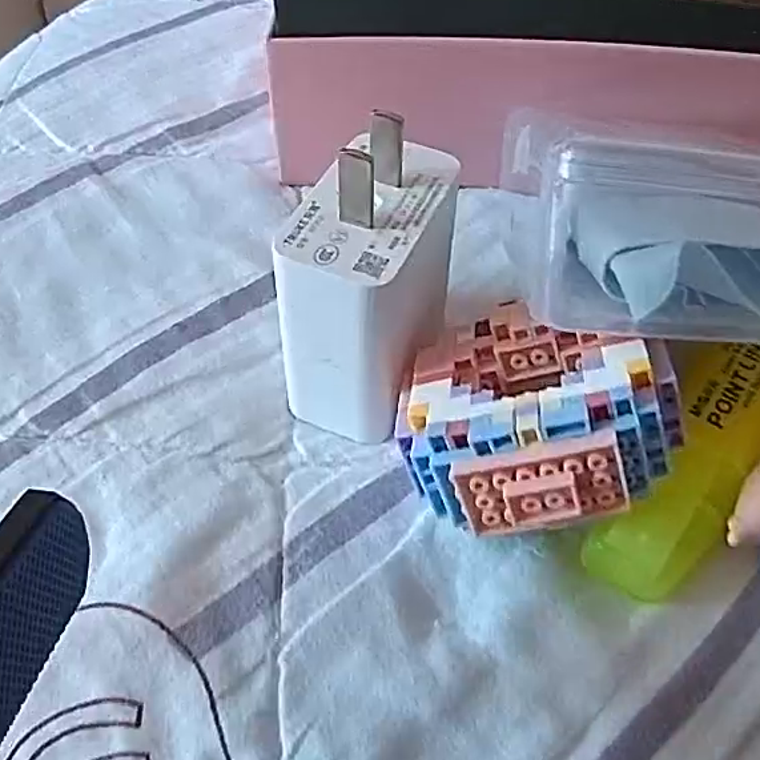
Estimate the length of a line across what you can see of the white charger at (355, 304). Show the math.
True span ≈ 6.3 cm
Endpoints: (339, 433), (379, 112)
Apparent span = √((379 - 339)² + (433 - 112)²) = 323 px
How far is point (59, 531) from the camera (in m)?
0.097
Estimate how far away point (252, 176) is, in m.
0.222
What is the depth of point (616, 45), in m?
0.193
